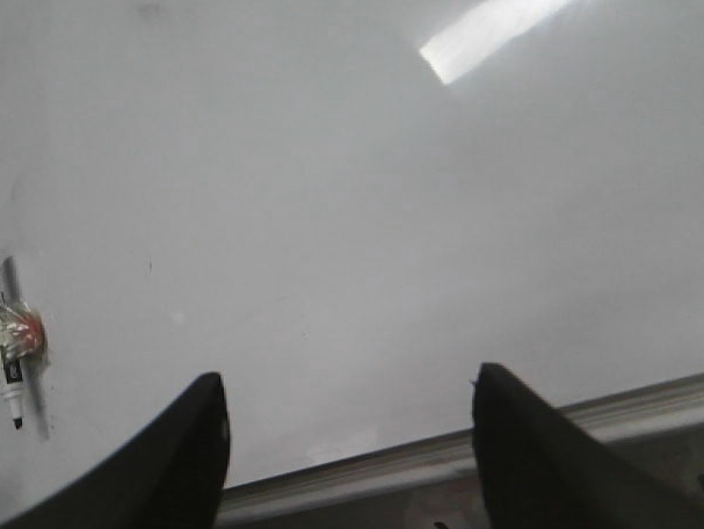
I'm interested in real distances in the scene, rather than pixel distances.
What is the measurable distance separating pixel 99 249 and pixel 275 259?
5.86 inches

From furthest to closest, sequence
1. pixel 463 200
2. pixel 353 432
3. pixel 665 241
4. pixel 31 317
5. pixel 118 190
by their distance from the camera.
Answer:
pixel 31 317 > pixel 118 190 > pixel 353 432 > pixel 463 200 > pixel 665 241

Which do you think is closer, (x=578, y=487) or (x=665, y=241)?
(x=578, y=487)

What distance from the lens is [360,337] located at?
0.968ft

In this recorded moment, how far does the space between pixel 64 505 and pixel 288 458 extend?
0.839ft

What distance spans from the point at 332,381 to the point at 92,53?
288mm

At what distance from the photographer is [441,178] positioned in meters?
0.28

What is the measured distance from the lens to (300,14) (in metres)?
0.32

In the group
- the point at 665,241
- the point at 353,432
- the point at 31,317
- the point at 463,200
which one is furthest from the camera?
the point at 31,317

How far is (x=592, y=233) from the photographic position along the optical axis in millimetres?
245

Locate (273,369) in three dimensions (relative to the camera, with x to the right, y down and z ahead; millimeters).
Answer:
(-44, 59, 319)

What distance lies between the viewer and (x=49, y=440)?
410 mm

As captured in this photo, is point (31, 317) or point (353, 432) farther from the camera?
point (31, 317)

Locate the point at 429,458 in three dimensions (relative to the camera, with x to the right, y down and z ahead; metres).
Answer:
(0.037, 0.092, 0.273)

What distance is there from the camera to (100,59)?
0.40 m

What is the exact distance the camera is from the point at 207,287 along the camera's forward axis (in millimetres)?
343

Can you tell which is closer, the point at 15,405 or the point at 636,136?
the point at 636,136

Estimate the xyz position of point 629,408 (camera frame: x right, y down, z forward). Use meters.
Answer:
(0.112, 0.058, 0.232)

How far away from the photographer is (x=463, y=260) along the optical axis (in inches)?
10.66

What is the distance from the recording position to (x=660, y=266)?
0.23 meters

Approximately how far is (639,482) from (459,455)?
201 mm

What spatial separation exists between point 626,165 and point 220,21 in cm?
24.4

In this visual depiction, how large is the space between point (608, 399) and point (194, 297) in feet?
0.77
